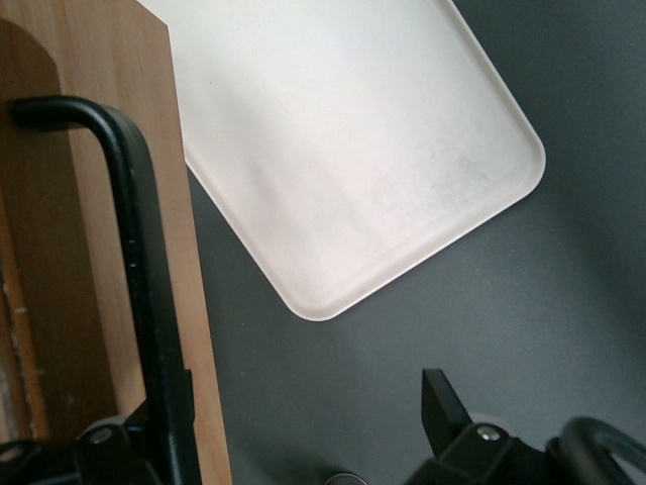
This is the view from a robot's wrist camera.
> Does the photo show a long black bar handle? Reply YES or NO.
YES
